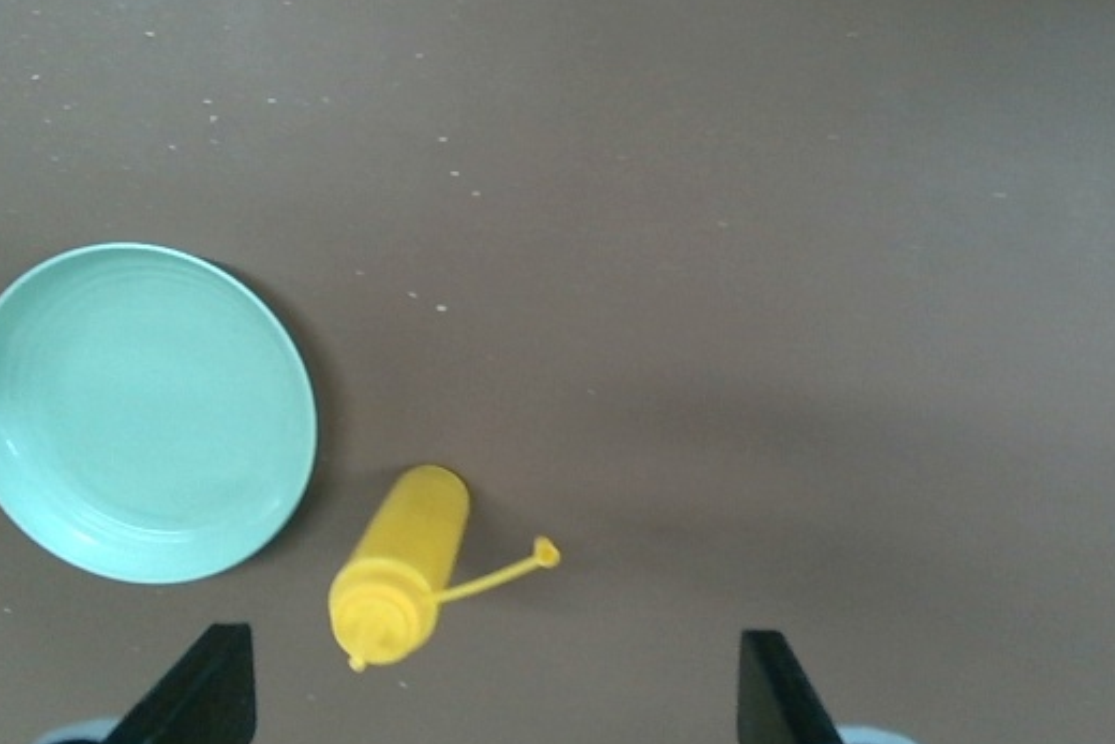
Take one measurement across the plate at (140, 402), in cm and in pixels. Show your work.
Physical size: about 19.7 cm
Opposite edges: (140, 245), (140, 582)
Size in the image = 582 - 245 = 337 px
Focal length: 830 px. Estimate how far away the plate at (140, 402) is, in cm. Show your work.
Distance from the camera = focal length * physical size / size in the image = 830 * 19.7 / 337 = 48.5 cm
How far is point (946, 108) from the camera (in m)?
0.45
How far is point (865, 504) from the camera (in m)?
0.49
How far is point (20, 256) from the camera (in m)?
0.47
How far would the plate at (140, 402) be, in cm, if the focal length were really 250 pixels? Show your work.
Distance from the camera = focal length * physical size / size in the image = 250 * 19.7 / 337 = 14.6 cm
